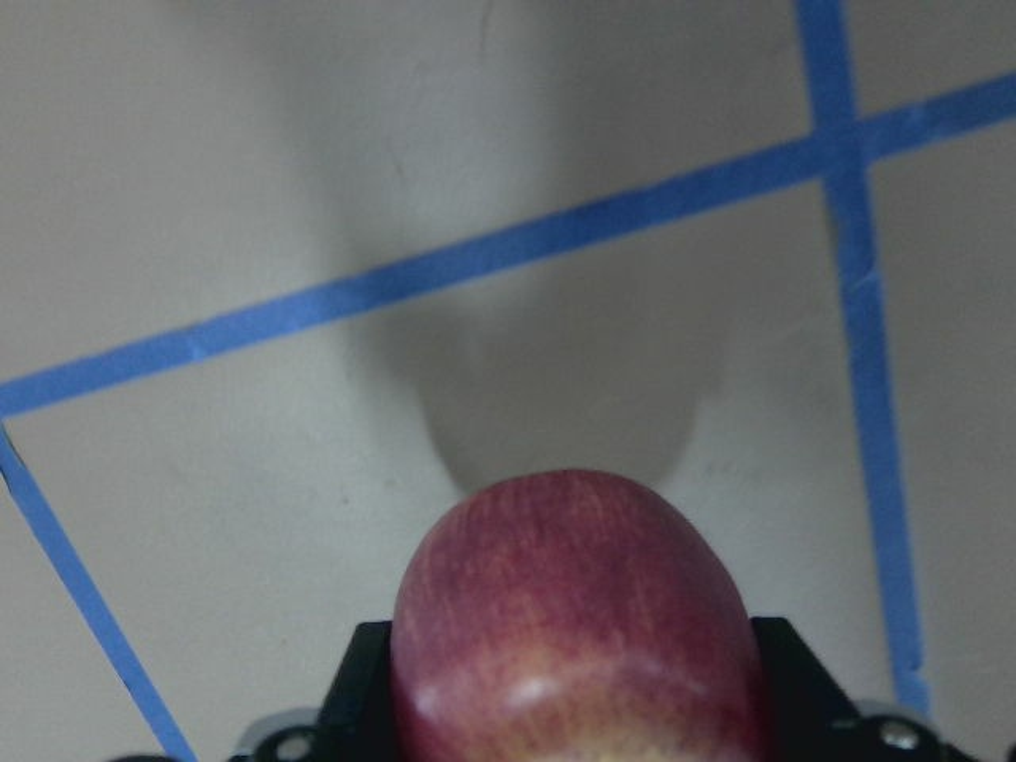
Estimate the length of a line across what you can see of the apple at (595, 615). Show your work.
True size ≈ 6.4 cm
Opposite edges: (394, 615), (746, 615)
Size in the image = 746 − 394 = 352 px
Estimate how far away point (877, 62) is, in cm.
16.2
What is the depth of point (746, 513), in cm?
20.5
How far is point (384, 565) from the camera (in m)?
0.219
